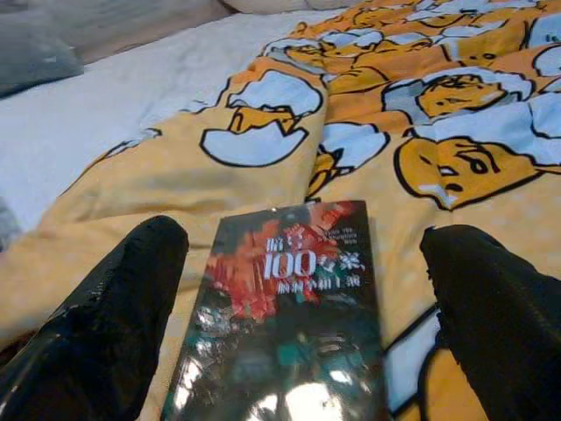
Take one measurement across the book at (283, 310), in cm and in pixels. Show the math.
True size ≈ 13.5 cm
Edges: (193, 310), (377, 310)
Size in the image = 377 − 193 = 184 px
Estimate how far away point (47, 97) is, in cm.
99.0
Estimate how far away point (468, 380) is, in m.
0.083
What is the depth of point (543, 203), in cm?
28.8
